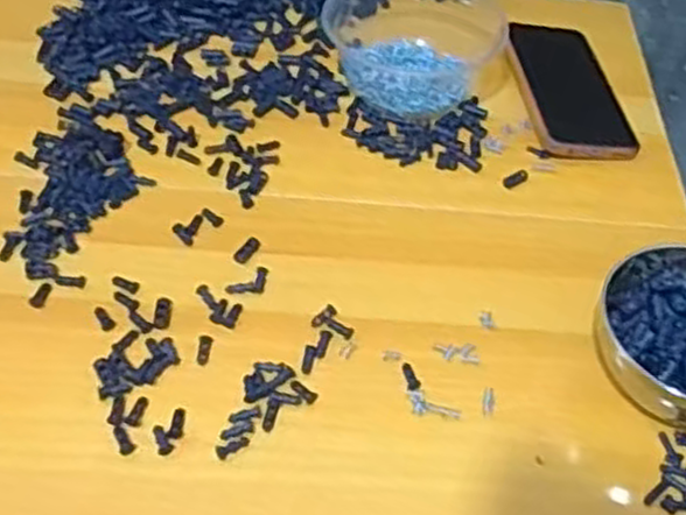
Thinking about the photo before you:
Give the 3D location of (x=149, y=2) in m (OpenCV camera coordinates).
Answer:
(-0.158, -0.210, 0.721)

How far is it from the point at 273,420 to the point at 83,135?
26.8 centimetres

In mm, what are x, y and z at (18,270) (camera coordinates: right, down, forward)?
(-191, 8, 530)

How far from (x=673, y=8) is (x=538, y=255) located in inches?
15.46

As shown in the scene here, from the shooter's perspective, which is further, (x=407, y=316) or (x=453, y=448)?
(x=407, y=316)

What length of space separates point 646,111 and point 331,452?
0.389 meters

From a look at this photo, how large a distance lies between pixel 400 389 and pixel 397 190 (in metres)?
0.166

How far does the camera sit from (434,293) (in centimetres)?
52.8

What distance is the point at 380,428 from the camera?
46.5 cm

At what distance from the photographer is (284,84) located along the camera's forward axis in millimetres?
667

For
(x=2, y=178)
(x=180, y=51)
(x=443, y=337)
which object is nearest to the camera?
(x=443, y=337)

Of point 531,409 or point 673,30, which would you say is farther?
point 673,30

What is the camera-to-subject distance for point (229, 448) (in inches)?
17.84

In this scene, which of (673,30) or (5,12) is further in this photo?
(673,30)

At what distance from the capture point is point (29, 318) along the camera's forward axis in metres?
0.505

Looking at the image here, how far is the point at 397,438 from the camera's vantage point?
462 millimetres

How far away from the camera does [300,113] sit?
25.39 inches

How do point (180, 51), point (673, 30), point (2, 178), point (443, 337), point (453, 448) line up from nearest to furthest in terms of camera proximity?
point (453, 448) → point (443, 337) → point (2, 178) → point (180, 51) → point (673, 30)

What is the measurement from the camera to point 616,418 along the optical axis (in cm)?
47.2

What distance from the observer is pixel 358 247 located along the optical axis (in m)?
0.552

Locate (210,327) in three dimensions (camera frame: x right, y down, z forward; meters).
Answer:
(-0.075, 0.040, 0.504)

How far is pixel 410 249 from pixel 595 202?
0.144m

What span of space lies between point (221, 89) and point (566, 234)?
28.1 cm
